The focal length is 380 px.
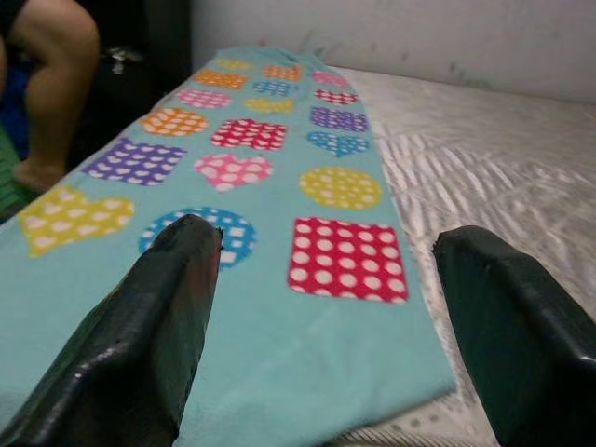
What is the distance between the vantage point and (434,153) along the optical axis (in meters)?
0.787

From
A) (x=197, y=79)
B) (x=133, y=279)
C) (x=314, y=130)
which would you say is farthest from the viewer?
(x=197, y=79)

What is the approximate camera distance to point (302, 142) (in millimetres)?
746

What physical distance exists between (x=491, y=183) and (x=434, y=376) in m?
0.479

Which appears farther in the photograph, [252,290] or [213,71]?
[213,71]

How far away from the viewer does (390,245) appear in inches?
19.35

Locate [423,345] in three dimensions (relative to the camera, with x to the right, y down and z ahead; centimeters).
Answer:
(11.8, 12.0, 36.2)

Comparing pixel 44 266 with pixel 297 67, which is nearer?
pixel 44 266

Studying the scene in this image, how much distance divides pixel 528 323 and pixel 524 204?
67.8cm

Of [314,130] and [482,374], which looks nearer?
[482,374]

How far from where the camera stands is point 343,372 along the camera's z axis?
32.3cm

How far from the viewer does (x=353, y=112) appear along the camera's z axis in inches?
37.25

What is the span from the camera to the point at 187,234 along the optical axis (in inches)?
3.35

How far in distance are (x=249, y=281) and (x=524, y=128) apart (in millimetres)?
944

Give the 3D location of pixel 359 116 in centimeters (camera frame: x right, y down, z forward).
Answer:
(14.5, -24.8, 91.7)

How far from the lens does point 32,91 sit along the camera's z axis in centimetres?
84.2

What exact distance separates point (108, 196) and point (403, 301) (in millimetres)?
401

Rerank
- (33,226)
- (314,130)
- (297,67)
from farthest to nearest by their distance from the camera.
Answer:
(297,67) > (314,130) > (33,226)

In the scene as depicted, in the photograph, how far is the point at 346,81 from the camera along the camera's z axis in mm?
1160

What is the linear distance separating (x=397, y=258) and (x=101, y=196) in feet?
1.300

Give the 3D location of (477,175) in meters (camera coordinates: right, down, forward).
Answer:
(0.338, -0.084, 0.722)

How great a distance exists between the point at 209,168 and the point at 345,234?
0.255 m

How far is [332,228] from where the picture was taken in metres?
0.510
